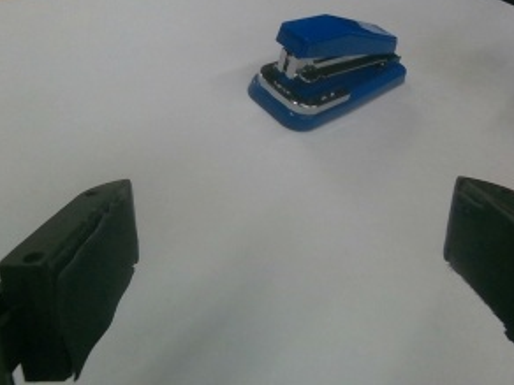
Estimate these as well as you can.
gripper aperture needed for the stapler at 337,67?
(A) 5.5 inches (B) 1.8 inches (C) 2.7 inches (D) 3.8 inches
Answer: C
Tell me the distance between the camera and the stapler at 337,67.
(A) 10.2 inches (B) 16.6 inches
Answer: A
